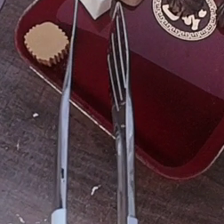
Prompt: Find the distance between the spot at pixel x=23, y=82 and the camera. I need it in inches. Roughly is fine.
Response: 8 in

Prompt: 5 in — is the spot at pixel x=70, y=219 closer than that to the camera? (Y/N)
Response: N

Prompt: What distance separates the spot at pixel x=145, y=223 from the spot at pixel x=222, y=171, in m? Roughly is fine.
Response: 0.07 m

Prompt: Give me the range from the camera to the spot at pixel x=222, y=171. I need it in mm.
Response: 212 mm

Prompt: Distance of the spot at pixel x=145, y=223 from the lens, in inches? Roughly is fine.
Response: 8 in

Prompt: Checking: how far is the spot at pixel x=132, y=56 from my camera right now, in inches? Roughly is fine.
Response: 9 in

